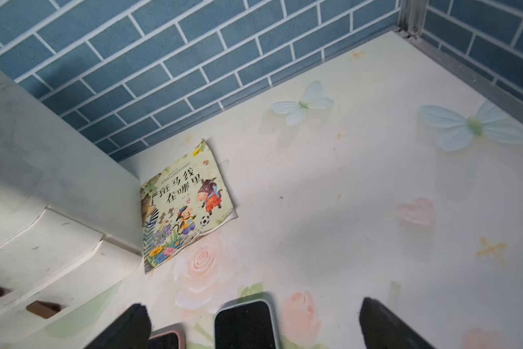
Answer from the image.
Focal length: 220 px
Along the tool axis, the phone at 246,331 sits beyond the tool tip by 9 centimetres.
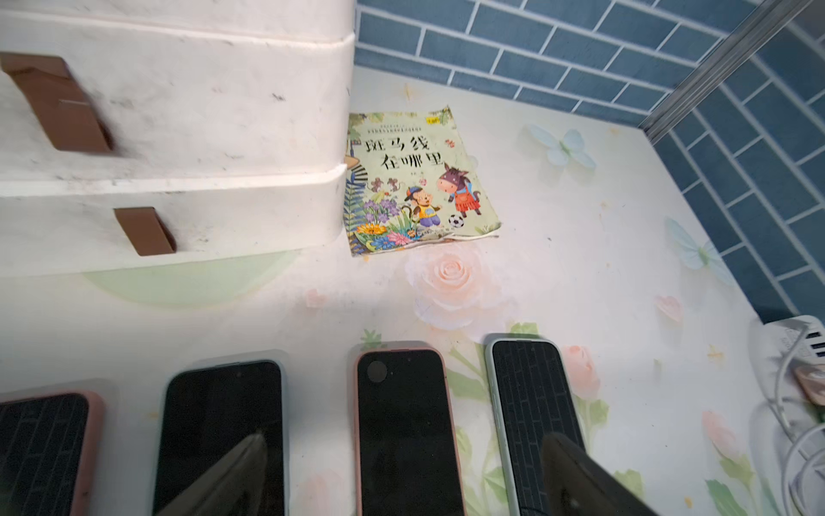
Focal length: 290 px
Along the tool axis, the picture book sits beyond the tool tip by 25 centimetres.
